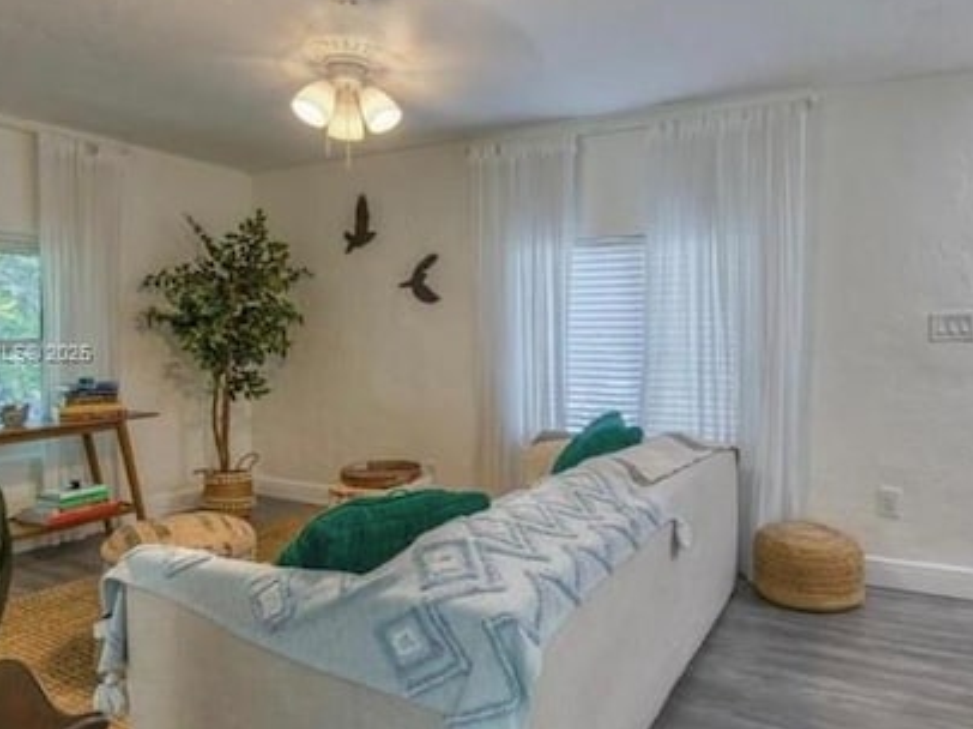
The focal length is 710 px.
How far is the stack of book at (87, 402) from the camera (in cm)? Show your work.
Edges: (58, 413), (125, 407)
Actual size ≈ 36.7 cm
Size in the image = √((125 − 58)² + (413 − 407)²) = 67 px
Depth = focal length × actual size ÷ size in the image = 710 × 36.7 ÷ 67 = 388.9 cm
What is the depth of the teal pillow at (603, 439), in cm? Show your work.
Edges: (552, 466), (643, 432)
Actual size ≈ 38.5 cm
Size in the image = √((643 − 552)² + (466 − 432)²) = 97 px
Depth = focal length × actual size ÷ size in the image = 710 × 38.5 ÷ 97 = 281.8 cm
